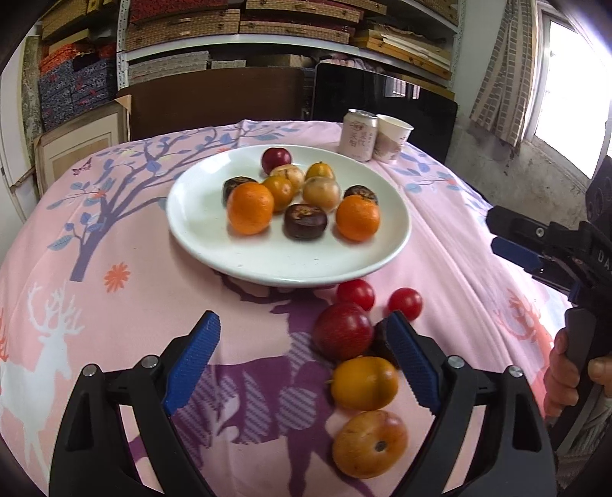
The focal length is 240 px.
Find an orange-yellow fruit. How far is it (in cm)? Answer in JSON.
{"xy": [251, 200], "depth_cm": 19.0}
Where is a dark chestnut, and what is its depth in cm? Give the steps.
Position in the image: (305, 220)
Opposite edges: (284, 221), (327, 221)
Size in the image = 327 - 284 = 43 px
True size ≈ 4.0 cm
Distance = focal length × true size / size in the image = 240 × 4.0 / 43 = 22.3 cm
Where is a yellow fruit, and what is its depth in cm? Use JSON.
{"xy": [364, 384], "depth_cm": 11.3}
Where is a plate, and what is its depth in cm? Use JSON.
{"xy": [272, 259], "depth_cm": 19.9}
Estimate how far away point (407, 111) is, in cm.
103.2
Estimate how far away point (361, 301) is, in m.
0.165
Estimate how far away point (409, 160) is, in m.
0.429
